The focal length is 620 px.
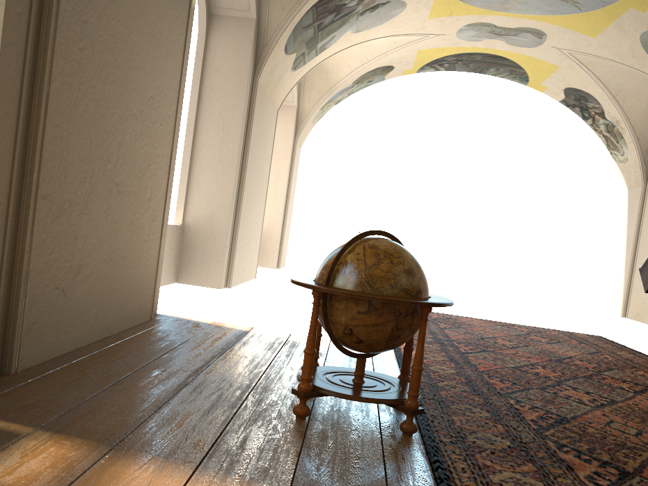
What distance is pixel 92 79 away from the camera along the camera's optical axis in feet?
17.3

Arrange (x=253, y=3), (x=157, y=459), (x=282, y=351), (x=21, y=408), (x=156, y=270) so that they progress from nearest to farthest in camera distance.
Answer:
(x=157, y=459)
(x=21, y=408)
(x=282, y=351)
(x=156, y=270)
(x=253, y=3)

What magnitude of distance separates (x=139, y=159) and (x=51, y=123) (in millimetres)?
1908

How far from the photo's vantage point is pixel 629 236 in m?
20.1

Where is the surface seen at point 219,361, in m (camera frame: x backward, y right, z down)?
(-5.92, -1.01, 1.14)

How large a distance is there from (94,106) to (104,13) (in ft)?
2.60

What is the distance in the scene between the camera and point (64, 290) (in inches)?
206

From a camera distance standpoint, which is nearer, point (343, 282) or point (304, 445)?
point (304, 445)

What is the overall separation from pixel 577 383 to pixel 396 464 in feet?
13.7

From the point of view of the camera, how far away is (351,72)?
750 inches

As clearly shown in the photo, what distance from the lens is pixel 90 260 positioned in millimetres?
5683

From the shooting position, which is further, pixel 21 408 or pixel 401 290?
pixel 401 290

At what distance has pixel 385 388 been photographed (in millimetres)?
4721

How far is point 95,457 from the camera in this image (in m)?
3.26

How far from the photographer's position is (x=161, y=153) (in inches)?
286

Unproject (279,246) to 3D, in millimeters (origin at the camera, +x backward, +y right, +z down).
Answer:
(-20119, -1455, 128)

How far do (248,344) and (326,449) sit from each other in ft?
10.4

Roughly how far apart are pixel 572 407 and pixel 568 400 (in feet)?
1.12

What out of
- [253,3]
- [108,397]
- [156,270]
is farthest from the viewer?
[253,3]

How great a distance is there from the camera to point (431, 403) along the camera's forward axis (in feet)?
17.5

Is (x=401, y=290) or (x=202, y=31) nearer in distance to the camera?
(x=401, y=290)

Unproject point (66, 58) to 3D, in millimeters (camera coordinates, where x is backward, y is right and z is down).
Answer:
(-4784, -1991, -1427)

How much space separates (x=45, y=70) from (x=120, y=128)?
4.87 ft
